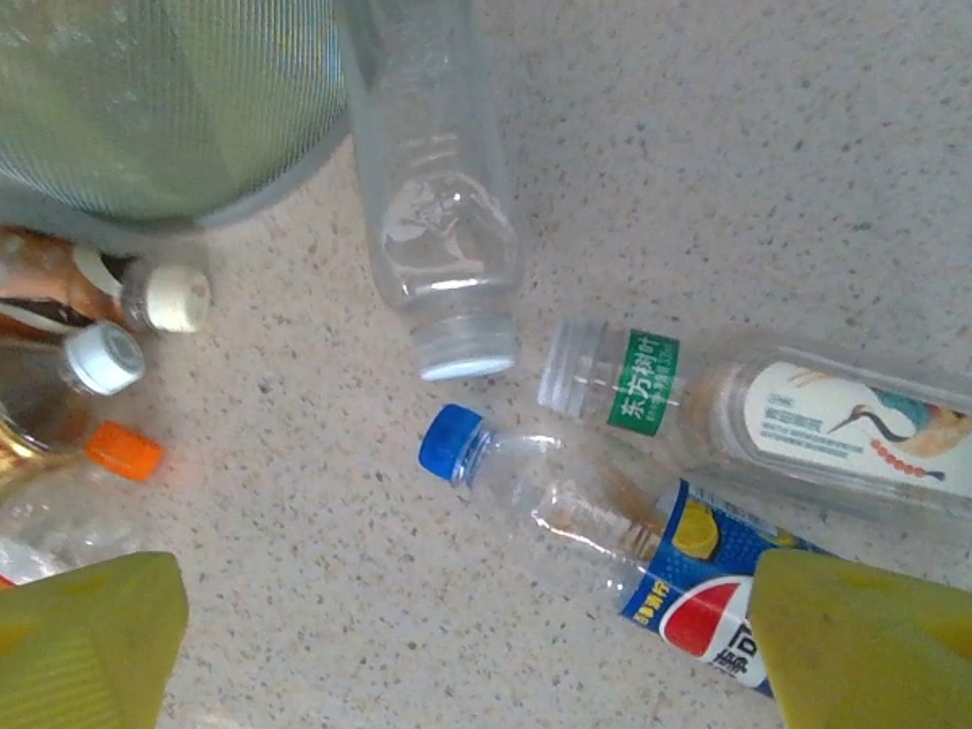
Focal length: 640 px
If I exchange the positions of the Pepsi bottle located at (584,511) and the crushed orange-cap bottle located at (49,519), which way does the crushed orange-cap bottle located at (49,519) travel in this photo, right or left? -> Right
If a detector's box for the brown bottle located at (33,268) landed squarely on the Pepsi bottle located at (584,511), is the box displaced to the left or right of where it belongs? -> Right
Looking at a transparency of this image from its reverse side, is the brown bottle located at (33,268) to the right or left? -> Right
